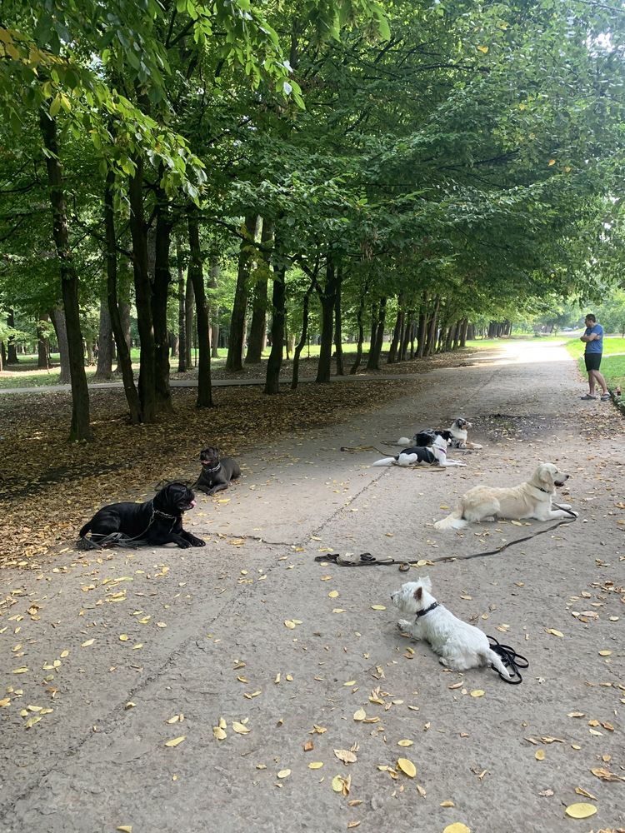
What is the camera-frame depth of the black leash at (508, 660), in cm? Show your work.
Opposite edges: (486, 636), (528, 666)
True size parallel to the image plane ≈ 32.6 cm
Size in the image = √((528 - 486)² + (666 - 636)²) = 52 px
Focal length ≈ 540 px
Distance = focal length × true size / size in the image = 540 × 32.6 / 52 = 338.5 cm
